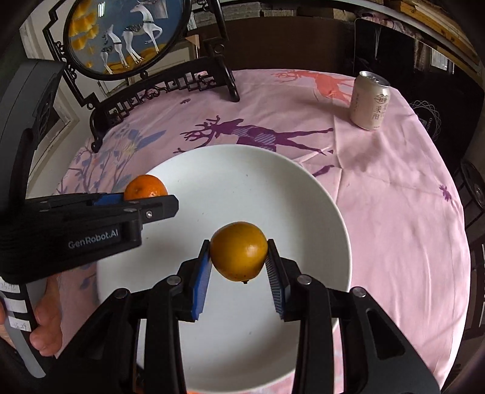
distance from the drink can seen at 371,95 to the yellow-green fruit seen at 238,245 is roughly 28.1 cm
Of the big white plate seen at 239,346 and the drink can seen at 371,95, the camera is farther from the drink can.
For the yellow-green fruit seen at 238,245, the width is 3.2 cm.
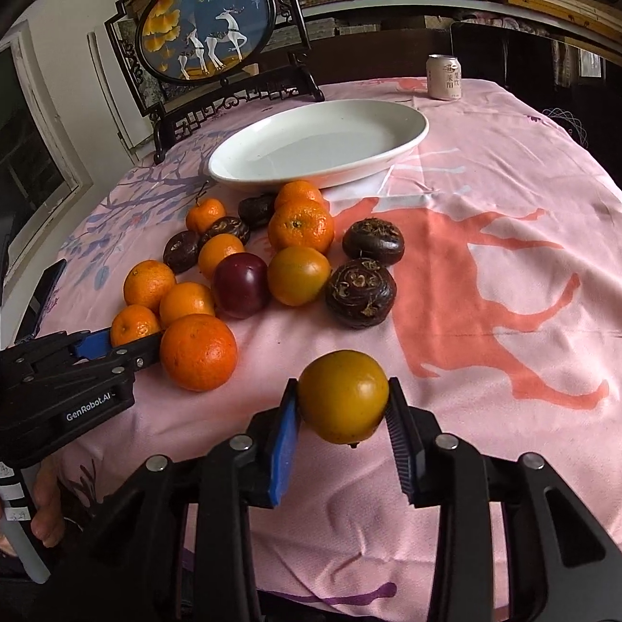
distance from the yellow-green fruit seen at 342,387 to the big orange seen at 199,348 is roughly 8.4 cm
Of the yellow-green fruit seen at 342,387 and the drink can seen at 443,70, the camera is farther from the drink can.
